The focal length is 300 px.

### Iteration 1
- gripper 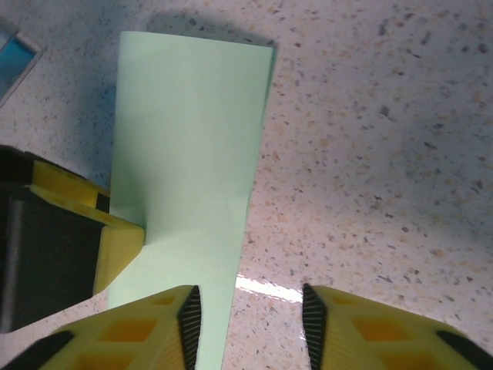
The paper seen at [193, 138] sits 16.8 cm from the camera.
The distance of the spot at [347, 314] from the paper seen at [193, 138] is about 12.5 cm.
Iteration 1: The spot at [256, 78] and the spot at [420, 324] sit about 12.1 cm from each other.

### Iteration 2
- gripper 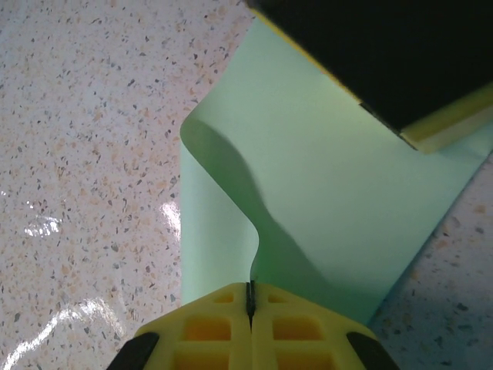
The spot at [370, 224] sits 9.6 cm from the camera.
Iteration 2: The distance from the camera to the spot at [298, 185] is 10.6 cm.
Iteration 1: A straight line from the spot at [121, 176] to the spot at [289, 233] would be 11.3 cm long.

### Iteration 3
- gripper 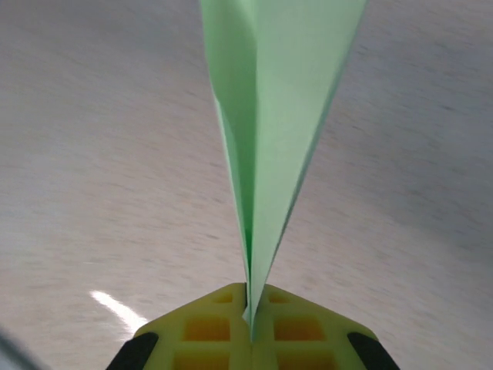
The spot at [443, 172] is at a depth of 29.2 cm.
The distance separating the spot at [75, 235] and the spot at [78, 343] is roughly 10.6 cm.

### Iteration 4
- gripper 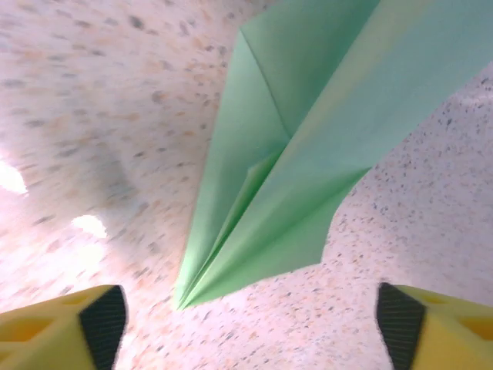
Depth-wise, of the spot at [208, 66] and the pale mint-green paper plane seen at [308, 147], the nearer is the spot at [208, 66].
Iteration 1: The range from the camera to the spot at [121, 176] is 19.0 cm.
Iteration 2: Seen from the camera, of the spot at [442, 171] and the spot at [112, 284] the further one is the spot at [112, 284].
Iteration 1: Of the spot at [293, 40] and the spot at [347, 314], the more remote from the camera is the spot at [293, 40].
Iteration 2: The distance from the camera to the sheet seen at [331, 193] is 10.2 cm.
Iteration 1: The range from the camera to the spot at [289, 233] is 14.5 cm.
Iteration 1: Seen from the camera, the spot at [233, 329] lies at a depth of 16.9 cm.
